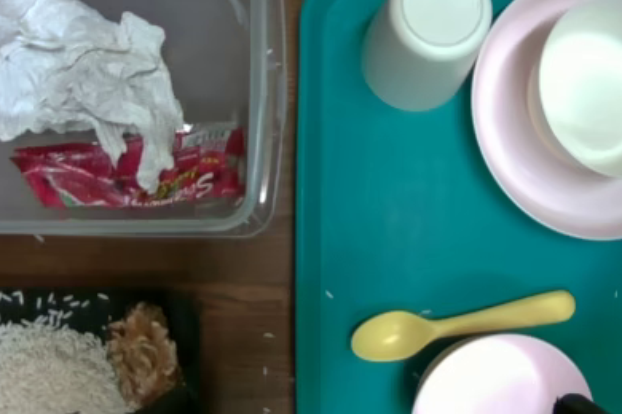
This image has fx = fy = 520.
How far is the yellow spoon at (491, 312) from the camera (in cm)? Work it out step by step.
True size ≈ 15.9 cm
Opposite edges: (351, 346), (570, 294)
Apparent size = sqrt((570 - 351)^2 + (346 - 294)^2) = 225 px
Distance = focal length * true size / apparent size = 520 * 15.9 / 225 = 36.7 cm
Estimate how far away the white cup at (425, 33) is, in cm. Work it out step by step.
True size ≈ 5.7 cm
Opposite edges: (383, 7), (473, 62)
Apparent size = sqrt((473 - 383)^2 + (62 - 7)^2) = 105 px
Distance = focal length * true size / apparent size = 520 * 5.7 / 105 = 28.2 cm
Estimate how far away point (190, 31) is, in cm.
33.9
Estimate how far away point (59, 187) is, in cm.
31.1
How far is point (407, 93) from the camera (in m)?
0.332
